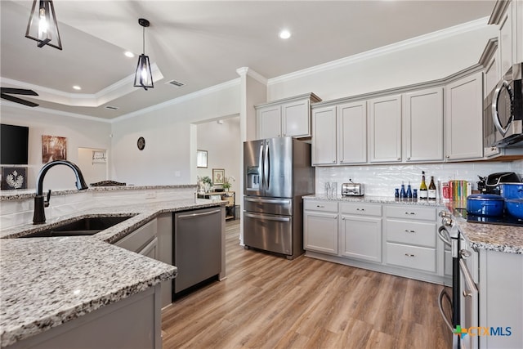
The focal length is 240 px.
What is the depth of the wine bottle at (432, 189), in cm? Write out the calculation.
Edge pixels: (432, 175), (432, 199)
True size ≈ 28.6 cm
Size in pixels = 199 − 175 = 24 px
Distance = focal length × true size ÷ size in pixels = 240 × 28.6 ÷ 24 = 286.0 cm
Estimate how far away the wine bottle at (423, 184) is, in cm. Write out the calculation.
Edge pixels: (423, 170), (423, 198)
True size ≈ 35.6 cm
Size in pixels = 198 − 170 = 28 px
Distance = focal length × true size ÷ size in pixels = 240 × 35.6 ÷ 28 = 305.1 cm
